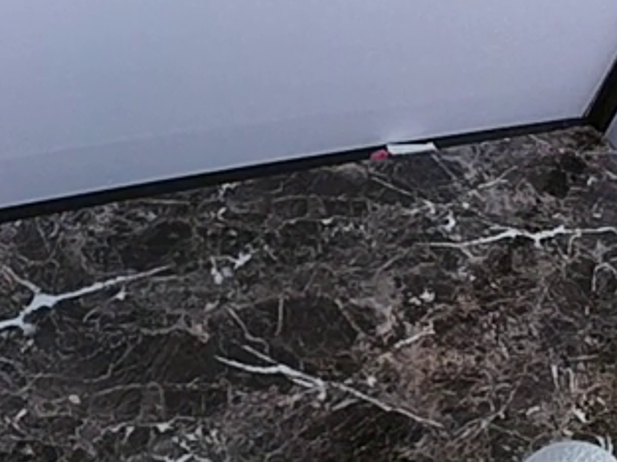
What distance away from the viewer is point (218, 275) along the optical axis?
0.52 m

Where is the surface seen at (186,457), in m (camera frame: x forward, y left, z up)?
(0.408, 0.075, -0.143)

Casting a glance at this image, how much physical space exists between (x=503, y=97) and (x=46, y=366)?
2.014ft

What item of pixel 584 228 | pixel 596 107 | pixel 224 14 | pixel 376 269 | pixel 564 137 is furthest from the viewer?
pixel 596 107

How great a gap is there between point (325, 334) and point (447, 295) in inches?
4.99

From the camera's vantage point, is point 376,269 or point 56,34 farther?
point 376,269

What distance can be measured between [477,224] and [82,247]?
0.37m

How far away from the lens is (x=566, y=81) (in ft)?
2.79

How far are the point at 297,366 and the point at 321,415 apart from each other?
0.04 meters

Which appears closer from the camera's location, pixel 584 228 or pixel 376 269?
pixel 376 269

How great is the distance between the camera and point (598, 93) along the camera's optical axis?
916mm

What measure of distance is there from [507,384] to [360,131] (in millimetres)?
312

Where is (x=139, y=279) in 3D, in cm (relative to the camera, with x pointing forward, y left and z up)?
(49.8, 12.7, -3.7)

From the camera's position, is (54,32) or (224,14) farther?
(224,14)

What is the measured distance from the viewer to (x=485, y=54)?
2.369 ft

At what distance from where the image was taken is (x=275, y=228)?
1.891 feet

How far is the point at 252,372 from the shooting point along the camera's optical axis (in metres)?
0.47

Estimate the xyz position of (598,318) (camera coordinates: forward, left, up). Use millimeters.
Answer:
(601, -275, -83)

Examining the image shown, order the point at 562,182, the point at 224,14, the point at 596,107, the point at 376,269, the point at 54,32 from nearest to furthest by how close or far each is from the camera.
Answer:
the point at 54,32 → the point at 224,14 → the point at 376,269 → the point at 562,182 → the point at 596,107

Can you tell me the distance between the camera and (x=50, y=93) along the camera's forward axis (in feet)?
1.59

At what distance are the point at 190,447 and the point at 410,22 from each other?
0.43 m

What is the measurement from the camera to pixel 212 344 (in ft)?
1.56

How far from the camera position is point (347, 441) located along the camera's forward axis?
446mm
